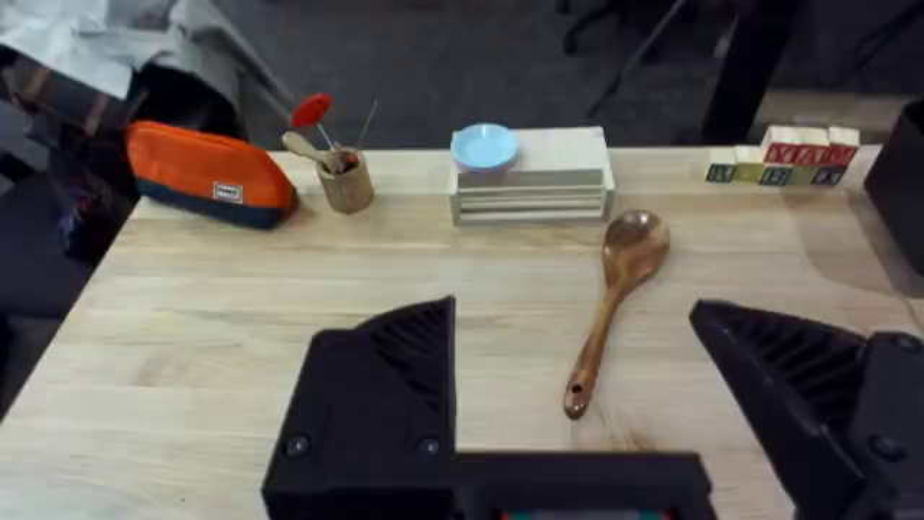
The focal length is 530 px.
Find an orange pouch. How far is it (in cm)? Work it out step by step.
Location: (202, 172)
Edge pixels: (128, 150), (298, 199)
Span in pixels = √((298 − 128)² + (199 − 150)²) = 177 px
True span ≈ 23.2 cm
Distance = focal length × true span / span in pixels = 530 × 23.2 / 177 = 69.5 cm
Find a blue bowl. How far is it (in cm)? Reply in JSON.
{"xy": [484, 146], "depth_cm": 61.5}
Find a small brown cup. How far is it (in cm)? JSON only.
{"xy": [344, 182], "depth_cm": 62.8}
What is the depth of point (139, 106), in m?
1.082
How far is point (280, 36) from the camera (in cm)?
277.5
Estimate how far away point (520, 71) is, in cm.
238.8
